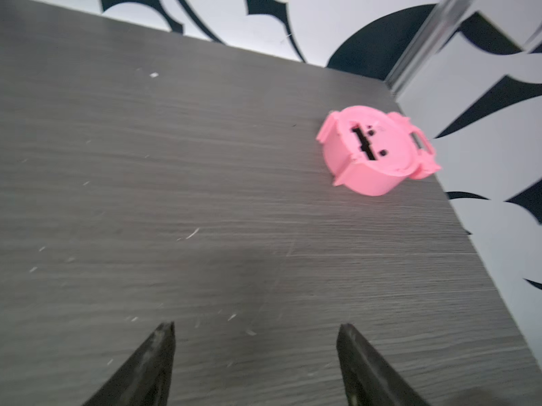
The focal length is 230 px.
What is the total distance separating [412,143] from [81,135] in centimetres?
35.8

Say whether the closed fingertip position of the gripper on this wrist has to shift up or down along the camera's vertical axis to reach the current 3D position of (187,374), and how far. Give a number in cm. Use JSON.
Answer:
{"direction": "down", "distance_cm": 5.4}

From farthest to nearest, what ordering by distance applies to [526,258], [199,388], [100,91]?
1. [526,258]
2. [100,91]
3. [199,388]

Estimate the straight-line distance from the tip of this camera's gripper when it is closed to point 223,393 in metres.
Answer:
0.091

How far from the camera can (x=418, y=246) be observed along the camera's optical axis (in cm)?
25.7

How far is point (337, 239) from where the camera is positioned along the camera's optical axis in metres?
0.232

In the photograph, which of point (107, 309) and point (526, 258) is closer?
point (107, 309)

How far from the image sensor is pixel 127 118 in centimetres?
24.1

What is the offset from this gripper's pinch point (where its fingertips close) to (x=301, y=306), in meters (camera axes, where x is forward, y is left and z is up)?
(0.095, -0.022, -0.029)

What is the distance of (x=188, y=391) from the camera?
144 millimetres

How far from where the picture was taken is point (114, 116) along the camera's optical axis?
237 millimetres

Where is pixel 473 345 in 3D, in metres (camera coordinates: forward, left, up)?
(0.213, -0.187, -0.123)

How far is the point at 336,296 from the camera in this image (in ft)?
0.661

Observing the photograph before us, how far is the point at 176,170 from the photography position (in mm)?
224

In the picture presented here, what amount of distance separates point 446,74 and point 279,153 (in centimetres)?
35.8

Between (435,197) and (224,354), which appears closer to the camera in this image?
(224,354)

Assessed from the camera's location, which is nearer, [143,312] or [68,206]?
[143,312]

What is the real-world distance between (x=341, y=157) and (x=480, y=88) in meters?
0.284

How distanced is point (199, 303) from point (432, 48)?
53.7cm

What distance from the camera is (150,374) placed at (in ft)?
0.230

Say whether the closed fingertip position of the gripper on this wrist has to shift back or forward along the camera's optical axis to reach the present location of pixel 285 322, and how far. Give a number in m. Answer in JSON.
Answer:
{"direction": "forward", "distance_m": 0.085}

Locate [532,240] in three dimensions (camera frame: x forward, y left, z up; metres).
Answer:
(0.289, -0.325, -0.043)

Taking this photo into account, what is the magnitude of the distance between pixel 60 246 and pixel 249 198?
0.153 metres

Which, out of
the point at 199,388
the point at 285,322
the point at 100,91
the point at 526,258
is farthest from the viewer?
the point at 526,258

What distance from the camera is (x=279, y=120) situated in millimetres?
303

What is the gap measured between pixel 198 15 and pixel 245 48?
0.087 m

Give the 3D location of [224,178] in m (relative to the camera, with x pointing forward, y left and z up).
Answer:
(0.233, 0.048, 0.023)
